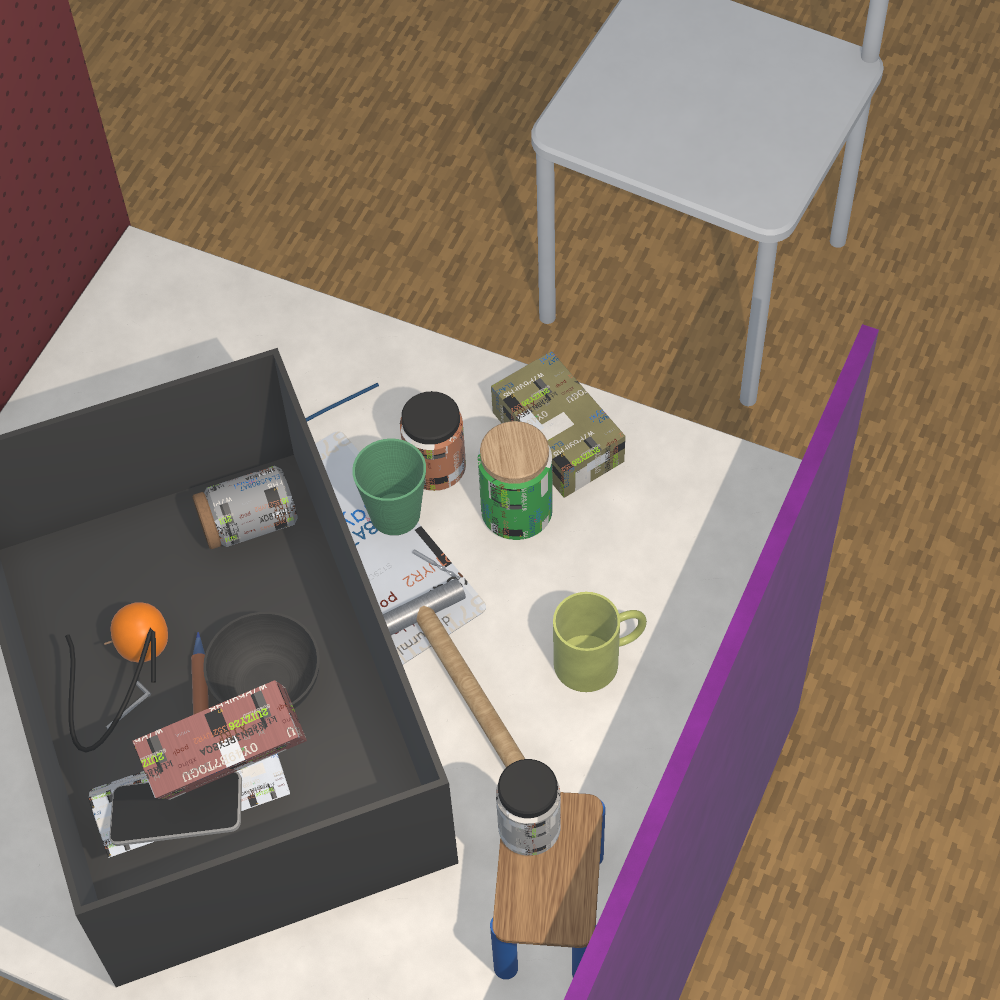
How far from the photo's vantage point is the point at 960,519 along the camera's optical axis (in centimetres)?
336.4

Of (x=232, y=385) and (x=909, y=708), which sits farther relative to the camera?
(x=909, y=708)

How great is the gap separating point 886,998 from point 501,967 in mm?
917

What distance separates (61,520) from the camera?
2575 mm

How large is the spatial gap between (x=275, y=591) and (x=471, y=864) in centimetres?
42.9

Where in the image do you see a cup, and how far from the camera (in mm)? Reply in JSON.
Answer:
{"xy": [391, 484], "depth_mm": 2589}

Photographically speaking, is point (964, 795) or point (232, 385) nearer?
point (232, 385)

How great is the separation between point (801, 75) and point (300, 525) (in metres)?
1.21

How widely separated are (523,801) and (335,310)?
0.89 m

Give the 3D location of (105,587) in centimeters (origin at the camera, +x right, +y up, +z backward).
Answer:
(-48.3, -10.7, -254.6)

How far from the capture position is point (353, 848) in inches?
86.92

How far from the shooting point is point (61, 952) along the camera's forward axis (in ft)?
7.56

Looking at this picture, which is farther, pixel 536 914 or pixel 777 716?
pixel 777 716

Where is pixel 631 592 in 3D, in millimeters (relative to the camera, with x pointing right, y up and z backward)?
(160, -112, -2525)

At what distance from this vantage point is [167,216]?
12.288 feet

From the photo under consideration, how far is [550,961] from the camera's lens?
2283 millimetres

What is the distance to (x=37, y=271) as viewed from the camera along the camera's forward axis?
267.0 cm

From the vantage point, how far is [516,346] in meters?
3.57
